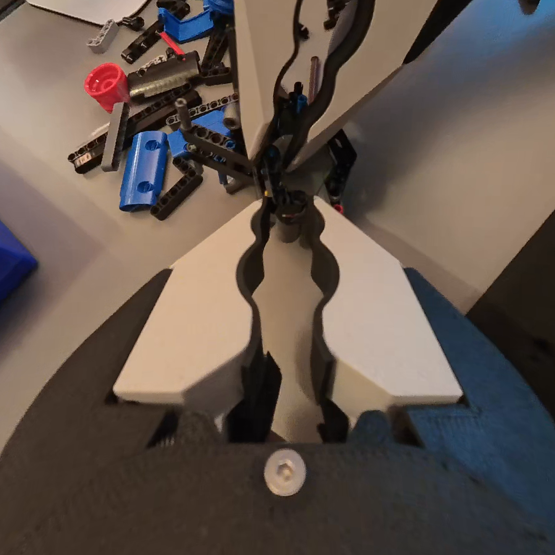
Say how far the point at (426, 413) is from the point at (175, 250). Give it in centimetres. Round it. 17 cm
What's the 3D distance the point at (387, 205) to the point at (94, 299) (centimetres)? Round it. 18 cm
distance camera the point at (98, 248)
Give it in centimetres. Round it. 22 cm
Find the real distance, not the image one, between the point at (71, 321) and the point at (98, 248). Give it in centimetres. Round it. 5 cm
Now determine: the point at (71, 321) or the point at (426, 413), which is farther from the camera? The point at (71, 321)
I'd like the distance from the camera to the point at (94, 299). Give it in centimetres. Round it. 21 cm
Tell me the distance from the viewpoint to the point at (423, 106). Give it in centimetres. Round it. 19 cm
